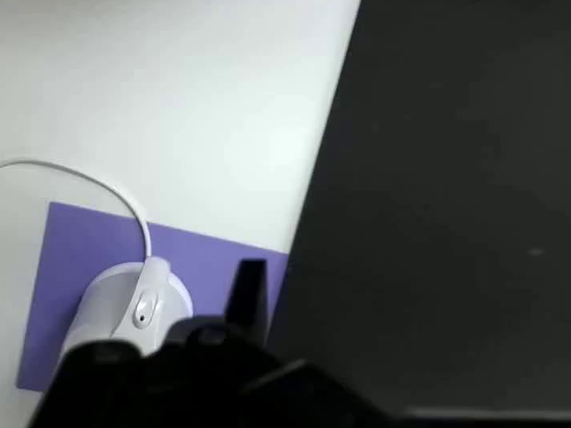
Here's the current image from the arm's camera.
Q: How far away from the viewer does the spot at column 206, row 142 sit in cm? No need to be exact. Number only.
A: 70
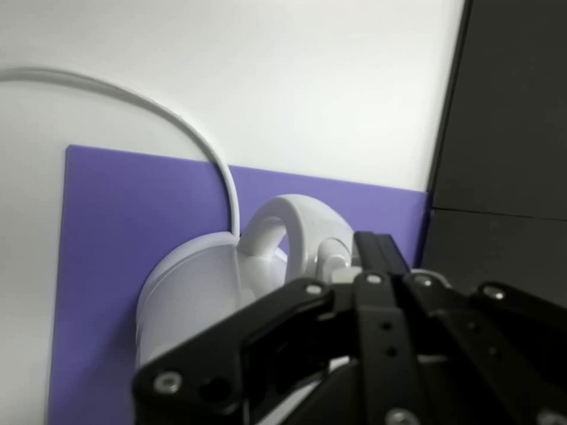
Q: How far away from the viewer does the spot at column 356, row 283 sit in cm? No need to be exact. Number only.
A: 13
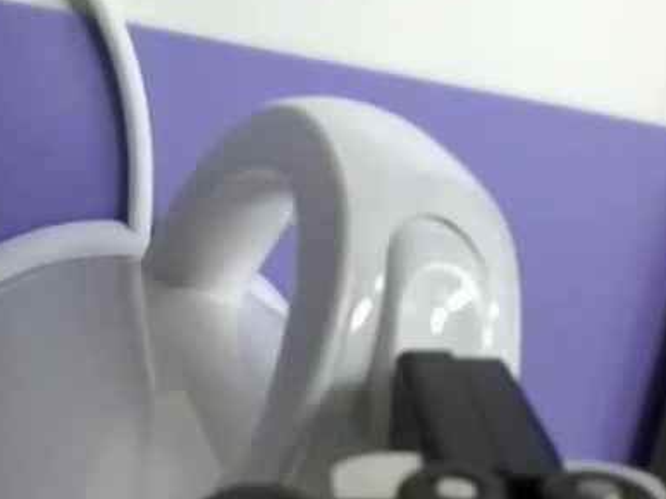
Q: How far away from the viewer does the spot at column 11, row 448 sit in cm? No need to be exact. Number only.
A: 24
